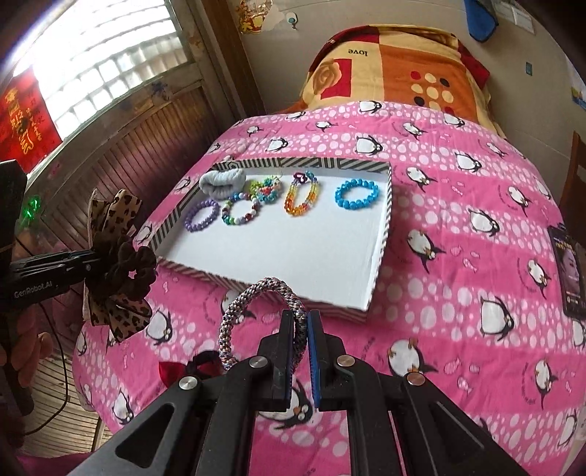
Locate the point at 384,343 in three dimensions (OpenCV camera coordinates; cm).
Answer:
(8.4, 7.9, 19.0)

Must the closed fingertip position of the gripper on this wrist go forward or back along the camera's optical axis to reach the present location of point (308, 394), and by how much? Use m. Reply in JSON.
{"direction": "forward", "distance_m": 0.050}

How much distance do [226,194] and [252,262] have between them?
0.158 meters

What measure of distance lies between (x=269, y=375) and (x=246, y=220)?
27.8cm

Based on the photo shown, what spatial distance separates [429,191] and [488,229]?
107mm

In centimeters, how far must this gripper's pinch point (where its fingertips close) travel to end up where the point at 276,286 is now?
2.4

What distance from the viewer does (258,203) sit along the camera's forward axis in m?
0.337

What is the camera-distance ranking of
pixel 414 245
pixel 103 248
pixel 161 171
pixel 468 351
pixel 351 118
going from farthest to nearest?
pixel 161 171, pixel 351 118, pixel 414 245, pixel 468 351, pixel 103 248

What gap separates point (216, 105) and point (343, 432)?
0.900 m

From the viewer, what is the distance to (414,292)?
8.31 inches

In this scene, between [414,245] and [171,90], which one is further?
[171,90]

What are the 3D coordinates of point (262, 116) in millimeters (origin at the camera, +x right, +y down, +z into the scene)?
(-92, -402, 539)

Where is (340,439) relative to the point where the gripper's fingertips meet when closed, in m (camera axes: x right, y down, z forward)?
(0.038, 0.120, 0.018)

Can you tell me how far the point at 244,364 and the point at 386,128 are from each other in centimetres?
46.7

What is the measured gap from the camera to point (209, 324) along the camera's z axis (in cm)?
24.3

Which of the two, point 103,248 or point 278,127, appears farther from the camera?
point 278,127

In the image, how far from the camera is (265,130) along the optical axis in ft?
1.614

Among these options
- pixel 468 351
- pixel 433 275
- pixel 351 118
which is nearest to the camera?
pixel 468 351

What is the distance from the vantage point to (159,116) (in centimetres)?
45.9

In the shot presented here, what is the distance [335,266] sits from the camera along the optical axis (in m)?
0.250

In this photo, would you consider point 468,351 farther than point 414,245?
No

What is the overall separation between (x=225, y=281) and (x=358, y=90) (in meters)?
0.529

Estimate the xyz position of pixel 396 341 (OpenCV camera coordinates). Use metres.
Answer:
(0.095, 0.077, 0.188)

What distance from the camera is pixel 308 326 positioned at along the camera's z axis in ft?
0.360

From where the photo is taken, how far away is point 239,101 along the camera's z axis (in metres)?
0.684

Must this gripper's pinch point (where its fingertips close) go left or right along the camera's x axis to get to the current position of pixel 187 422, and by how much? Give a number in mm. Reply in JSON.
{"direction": "left", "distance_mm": 33}

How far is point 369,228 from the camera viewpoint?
268mm
